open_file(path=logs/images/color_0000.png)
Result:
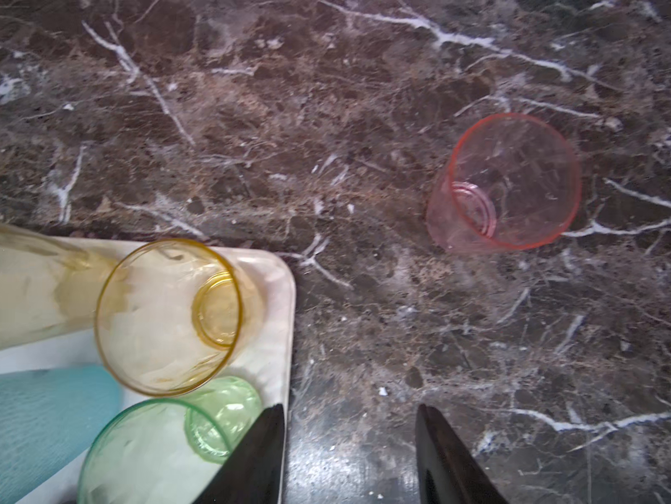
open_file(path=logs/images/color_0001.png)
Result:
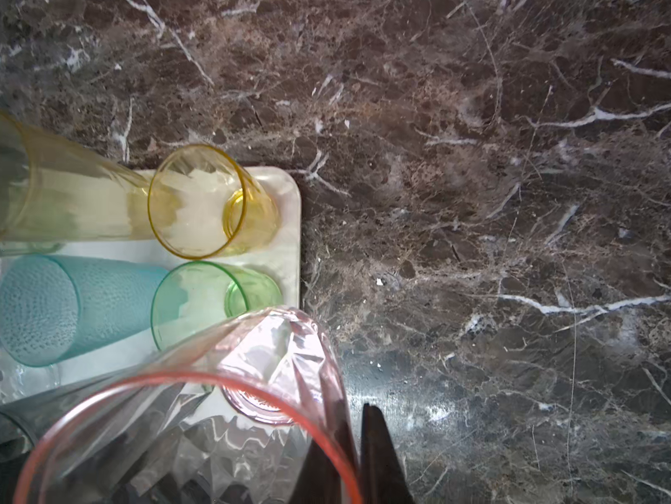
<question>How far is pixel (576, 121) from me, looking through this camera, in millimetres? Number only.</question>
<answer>257</answer>
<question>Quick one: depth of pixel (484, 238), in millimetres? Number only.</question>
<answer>268</answer>
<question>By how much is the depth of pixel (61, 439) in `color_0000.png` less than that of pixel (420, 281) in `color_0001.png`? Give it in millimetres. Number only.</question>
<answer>94</answer>
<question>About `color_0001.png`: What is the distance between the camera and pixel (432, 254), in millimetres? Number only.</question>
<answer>278</answer>
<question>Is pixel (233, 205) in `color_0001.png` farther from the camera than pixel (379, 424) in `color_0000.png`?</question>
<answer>Yes</answer>
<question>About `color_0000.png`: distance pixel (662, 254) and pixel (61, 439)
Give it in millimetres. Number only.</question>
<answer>502</answer>
